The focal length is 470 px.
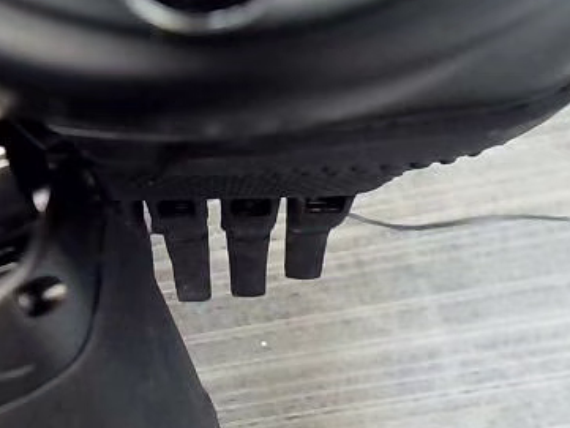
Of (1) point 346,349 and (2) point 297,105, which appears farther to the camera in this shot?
(1) point 346,349

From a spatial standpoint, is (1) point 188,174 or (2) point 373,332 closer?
(1) point 188,174

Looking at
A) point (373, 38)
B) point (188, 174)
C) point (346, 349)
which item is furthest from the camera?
point (346, 349)

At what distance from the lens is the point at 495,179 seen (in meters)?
0.660

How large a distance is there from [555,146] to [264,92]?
0.708 m

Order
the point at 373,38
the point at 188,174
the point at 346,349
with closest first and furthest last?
the point at 373,38
the point at 188,174
the point at 346,349

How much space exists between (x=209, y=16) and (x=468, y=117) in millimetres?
36

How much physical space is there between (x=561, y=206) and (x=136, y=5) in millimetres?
696

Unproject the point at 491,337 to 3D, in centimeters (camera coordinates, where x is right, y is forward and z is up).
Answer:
(24.5, 60.2, -15.0)

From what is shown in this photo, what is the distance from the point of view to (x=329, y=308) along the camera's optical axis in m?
0.621

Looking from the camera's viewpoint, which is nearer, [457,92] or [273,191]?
[457,92]

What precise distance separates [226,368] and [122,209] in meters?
0.570

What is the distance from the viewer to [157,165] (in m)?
0.068

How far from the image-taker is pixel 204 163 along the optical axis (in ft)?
0.225

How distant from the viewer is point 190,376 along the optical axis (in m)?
0.081

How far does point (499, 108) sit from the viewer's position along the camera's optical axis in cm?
6.5

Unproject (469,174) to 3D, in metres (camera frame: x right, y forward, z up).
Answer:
(0.237, 0.663, 0.049)

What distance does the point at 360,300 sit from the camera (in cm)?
62.1

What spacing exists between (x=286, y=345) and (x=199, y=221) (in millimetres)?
516

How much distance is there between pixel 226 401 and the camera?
0.593 meters

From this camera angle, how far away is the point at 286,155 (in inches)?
2.66

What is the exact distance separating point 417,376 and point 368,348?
0.064 metres

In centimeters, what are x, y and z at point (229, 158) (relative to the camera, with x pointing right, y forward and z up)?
(-0.8, 6.8, 0.8)
